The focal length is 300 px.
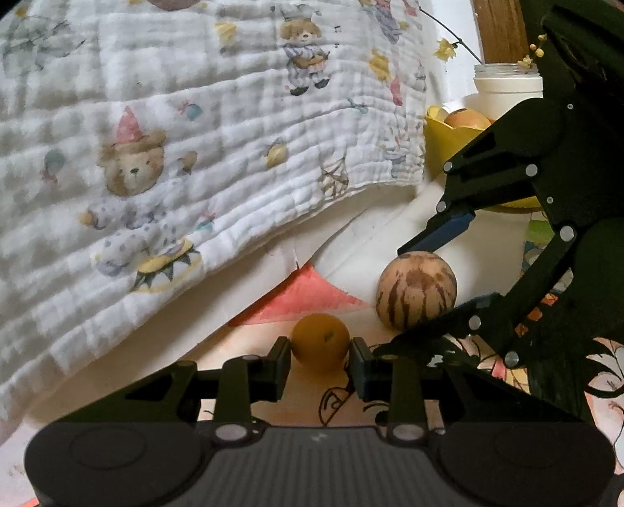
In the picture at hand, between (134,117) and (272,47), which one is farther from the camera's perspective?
(272,47)

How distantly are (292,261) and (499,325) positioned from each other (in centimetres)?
13.3

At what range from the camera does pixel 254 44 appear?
132mm

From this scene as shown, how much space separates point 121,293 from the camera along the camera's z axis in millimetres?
97

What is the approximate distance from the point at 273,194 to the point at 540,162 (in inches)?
5.69

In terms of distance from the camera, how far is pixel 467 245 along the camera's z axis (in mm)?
247

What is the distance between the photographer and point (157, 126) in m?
0.106

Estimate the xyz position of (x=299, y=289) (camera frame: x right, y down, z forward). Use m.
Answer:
(-0.009, 0.026, 0.218)

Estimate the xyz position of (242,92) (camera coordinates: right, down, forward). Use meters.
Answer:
(-0.036, -0.082, 0.135)

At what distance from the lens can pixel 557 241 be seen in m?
0.100

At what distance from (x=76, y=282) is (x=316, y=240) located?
0.165m

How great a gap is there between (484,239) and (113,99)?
292 mm

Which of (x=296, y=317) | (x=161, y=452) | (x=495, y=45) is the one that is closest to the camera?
(x=161, y=452)

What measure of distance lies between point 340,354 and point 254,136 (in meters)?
0.125

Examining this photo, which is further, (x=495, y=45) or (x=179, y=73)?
(x=495, y=45)

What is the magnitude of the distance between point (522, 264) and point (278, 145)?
0.686 ft

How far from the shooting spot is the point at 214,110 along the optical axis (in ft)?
0.413

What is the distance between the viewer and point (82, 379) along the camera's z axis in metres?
0.097

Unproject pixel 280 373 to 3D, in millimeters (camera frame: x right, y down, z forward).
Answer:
(-13, 50, 119)

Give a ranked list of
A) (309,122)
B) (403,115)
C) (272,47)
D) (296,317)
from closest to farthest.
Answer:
(272,47) < (309,122) < (296,317) < (403,115)

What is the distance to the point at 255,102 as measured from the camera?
142mm

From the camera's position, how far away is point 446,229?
170mm

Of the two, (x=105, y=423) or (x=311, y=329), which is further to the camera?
(x=311, y=329)
